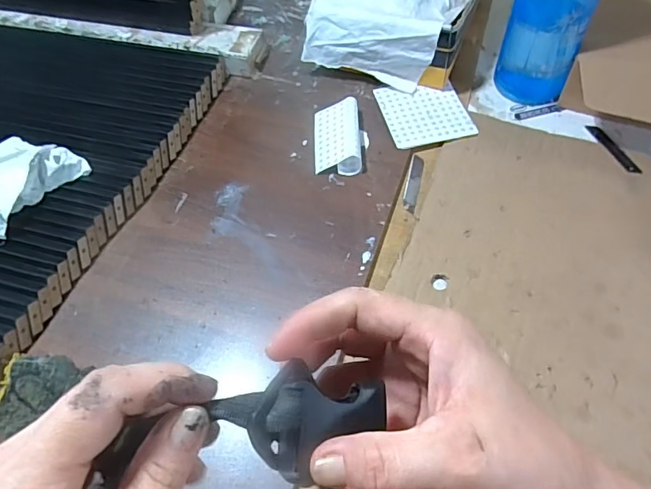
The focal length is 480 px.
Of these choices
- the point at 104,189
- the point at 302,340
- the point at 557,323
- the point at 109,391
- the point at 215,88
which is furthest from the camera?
the point at 215,88

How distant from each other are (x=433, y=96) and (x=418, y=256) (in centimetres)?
28.4

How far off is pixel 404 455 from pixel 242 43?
0.73 meters

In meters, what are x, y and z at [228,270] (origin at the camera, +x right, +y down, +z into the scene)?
(-0.119, 0.031, 0.590)

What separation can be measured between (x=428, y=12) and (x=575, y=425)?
0.58 m

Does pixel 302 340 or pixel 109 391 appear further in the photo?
pixel 302 340

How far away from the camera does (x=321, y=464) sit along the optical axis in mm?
175

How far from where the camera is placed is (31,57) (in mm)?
791

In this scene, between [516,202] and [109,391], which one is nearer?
[109,391]

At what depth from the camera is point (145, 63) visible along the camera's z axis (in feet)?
2.47

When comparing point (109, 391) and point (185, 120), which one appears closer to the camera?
point (109, 391)

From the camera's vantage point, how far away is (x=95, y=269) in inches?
23.57

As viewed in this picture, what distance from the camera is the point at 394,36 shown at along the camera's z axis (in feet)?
2.22

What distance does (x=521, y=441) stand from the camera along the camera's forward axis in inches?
6.58

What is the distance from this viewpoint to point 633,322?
0.54 m

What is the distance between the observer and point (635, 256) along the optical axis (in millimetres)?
581

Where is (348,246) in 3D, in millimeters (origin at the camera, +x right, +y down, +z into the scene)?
(29, 2, 595)

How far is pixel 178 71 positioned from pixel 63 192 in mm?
254

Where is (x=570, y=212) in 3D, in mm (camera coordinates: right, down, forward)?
(318, -41, 622)

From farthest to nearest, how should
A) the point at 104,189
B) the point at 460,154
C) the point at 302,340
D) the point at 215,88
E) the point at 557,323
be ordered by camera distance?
1. the point at 215,88
2. the point at 460,154
3. the point at 104,189
4. the point at 557,323
5. the point at 302,340

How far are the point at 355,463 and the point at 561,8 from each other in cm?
65.1

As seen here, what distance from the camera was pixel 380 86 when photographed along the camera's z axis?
748 millimetres

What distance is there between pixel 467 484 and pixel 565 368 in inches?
16.33
